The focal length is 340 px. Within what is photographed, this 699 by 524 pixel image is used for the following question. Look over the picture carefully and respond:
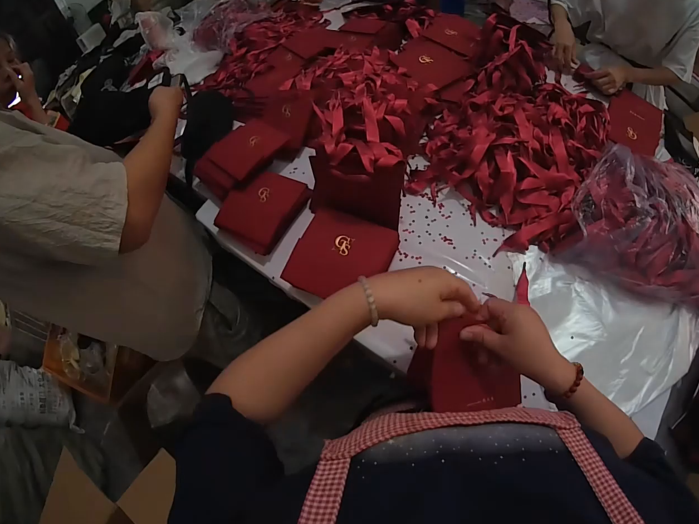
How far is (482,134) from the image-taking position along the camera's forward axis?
56.5 cm

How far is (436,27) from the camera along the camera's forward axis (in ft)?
2.36

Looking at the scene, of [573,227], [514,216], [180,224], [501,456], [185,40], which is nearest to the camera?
[501,456]

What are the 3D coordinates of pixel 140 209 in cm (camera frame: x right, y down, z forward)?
(-25.1, -6.2, 34.9)

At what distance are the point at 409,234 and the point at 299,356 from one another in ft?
1.10

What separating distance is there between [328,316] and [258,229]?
32.5 cm

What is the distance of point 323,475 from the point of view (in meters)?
0.22

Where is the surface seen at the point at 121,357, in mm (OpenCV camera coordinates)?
(-951, 388, 1145)

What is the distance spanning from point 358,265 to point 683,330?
24.04 inches

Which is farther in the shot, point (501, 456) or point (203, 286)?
point (203, 286)

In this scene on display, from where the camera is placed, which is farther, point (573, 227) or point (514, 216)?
point (514, 216)

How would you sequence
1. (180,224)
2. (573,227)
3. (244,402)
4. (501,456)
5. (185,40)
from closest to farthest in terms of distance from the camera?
1. (501,456)
2. (244,402)
3. (573,227)
4. (180,224)
5. (185,40)

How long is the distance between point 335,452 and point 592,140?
0.71 metres

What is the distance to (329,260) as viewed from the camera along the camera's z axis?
0.53m

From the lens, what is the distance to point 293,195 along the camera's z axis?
23.83 inches

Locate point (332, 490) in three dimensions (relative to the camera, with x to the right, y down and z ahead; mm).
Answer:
(-16, 161, 202)

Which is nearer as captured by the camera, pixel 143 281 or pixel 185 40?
pixel 143 281

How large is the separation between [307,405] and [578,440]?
1043 millimetres

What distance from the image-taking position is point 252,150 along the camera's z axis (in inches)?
25.44

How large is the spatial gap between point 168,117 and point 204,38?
879 mm

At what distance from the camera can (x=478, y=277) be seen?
1.740 feet

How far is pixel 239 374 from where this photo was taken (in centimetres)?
30.5

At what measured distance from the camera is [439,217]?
0.59 meters
